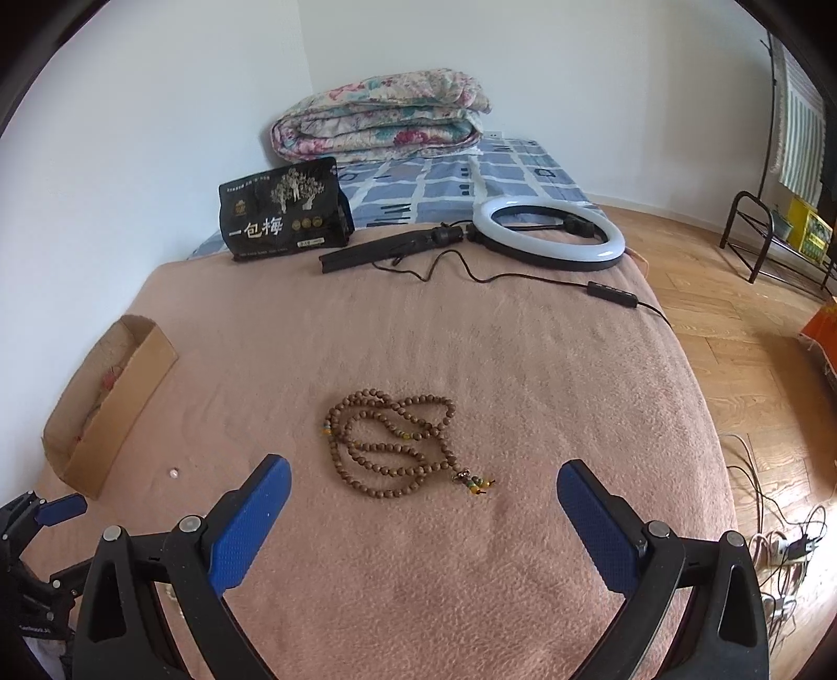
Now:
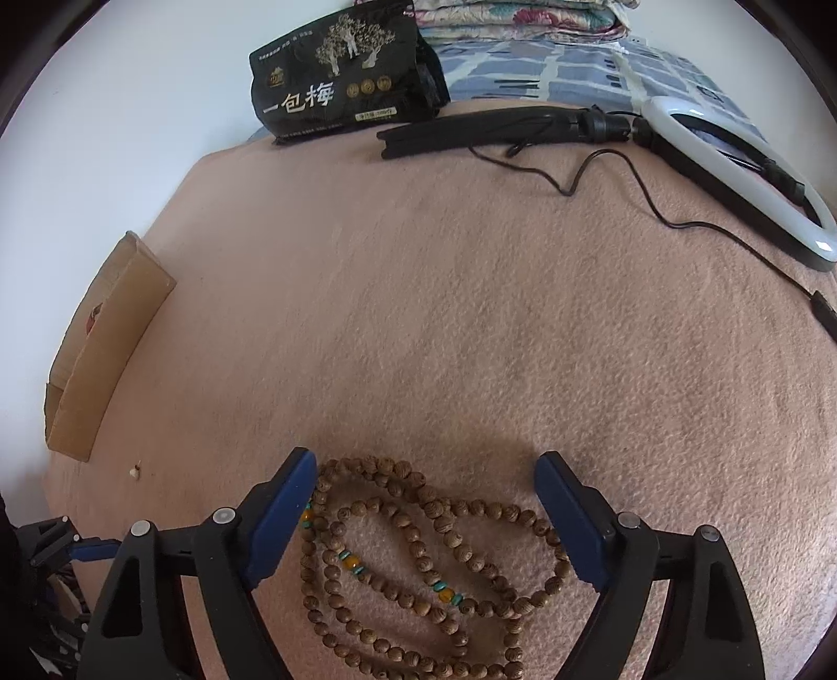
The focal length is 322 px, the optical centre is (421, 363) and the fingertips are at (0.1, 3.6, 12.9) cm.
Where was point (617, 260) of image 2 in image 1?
[452, 306]
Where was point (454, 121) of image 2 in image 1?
[361, 247]
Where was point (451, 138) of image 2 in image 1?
[361, 258]
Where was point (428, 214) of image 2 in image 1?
[356, 301]
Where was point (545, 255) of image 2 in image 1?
[417, 312]
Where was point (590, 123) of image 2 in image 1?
[439, 236]
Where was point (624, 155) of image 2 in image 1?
[458, 251]
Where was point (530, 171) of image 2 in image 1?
[406, 272]
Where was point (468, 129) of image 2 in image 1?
[370, 252]
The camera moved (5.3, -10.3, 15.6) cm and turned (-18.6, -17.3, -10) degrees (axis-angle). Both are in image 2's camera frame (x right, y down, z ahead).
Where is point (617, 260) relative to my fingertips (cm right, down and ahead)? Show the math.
In image 1: (452, 306)
Lens distortion: too large to triangulate
Estimated depth: about 13.9 cm
Right of the camera: about 10.2 cm
Down from the camera: about -5.3 cm
From the fingertips = (right, down, depth) - fingertips = (10.2, -5.3, 13.9) - (0.1, 3.6, 12.9) = (10.1, -8.9, 1.0) cm
Between the fingers? no
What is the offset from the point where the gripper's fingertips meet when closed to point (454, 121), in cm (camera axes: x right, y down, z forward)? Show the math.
In image 1: (361, 247)
Lens distortion: too large to triangulate
Estimated depth: about 19.9 cm
Right of the camera: about 2.6 cm
Down from the camera: about -19.0 cm
From the fingertips = (right, down, depth) - fingertips = (2.6, -19.0, 19.9) - (0.1, 3.6, 12.9) = (2.5, -22.6, 7.0) cm
Between the fingers? no
